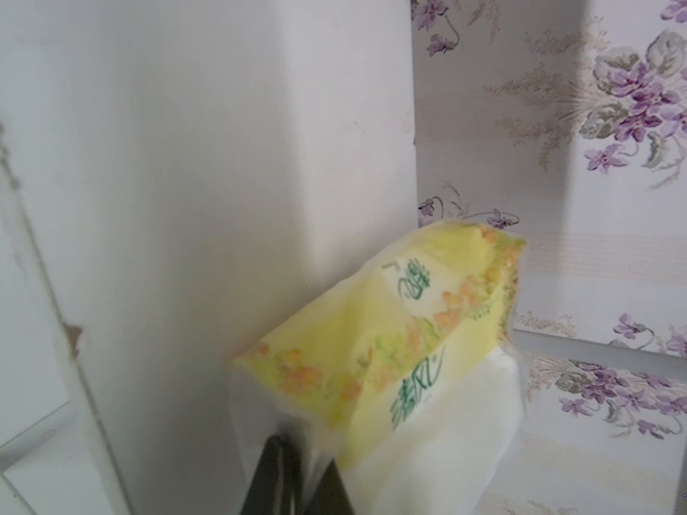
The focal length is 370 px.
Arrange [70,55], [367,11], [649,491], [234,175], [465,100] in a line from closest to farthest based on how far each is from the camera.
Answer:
1. [70,55]
2. [234,175]
3. [367,11]
4. [465,100]
5. [649,491]

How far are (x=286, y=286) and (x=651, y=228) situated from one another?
1.098 feet

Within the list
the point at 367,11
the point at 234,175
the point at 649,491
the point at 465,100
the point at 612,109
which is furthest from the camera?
the point at 649,491

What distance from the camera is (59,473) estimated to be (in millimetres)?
202

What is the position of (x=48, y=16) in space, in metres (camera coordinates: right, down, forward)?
(-0.048, -0.037, 0.053)

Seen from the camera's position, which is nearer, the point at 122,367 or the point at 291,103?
the point at 122,367

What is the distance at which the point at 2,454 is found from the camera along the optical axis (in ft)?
0.574

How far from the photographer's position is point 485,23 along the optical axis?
1.046ft

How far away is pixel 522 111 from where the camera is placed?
1.090ft

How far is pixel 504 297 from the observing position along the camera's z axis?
0.558 ft

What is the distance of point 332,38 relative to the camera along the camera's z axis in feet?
0.429

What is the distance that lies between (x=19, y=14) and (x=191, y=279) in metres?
0.054

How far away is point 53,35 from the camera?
5.4 centimetres

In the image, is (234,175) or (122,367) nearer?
(122,367)

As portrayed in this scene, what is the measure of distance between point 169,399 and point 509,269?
14.7cm

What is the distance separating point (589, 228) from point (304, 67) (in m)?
0.319

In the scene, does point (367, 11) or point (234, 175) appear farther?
point (367, 11)

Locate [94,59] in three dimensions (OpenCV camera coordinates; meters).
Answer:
(-0.045, -0.033, 0.060)

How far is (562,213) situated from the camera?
13.77 inches

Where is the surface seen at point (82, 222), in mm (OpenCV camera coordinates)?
(-48, -6, 60)

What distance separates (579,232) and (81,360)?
1.257 feet

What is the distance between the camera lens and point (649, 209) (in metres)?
0.325

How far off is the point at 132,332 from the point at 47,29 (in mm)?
53
